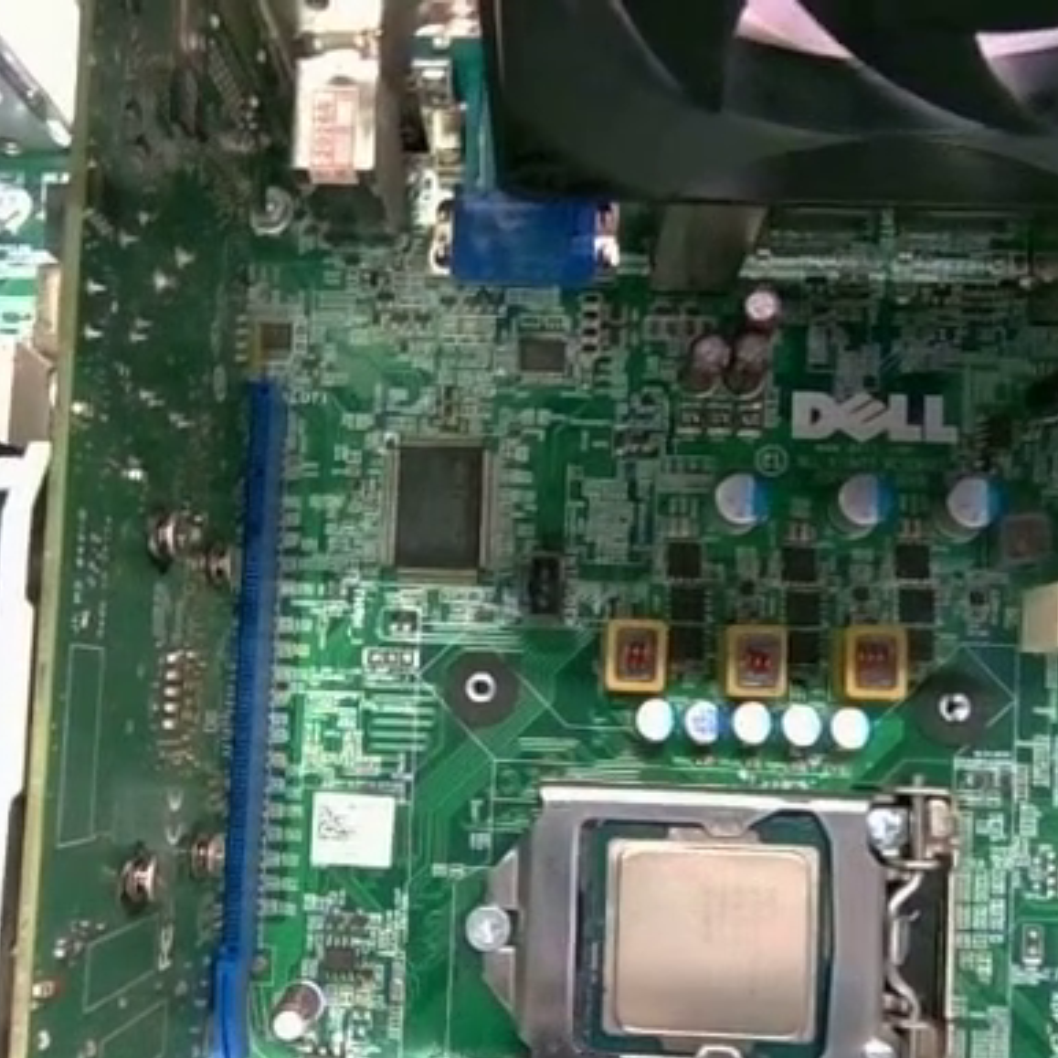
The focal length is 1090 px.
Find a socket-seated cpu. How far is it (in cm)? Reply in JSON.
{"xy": [711, 933], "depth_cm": 16.7}
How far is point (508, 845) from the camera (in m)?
0.174
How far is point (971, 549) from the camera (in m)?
0.173
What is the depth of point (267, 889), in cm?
17.6
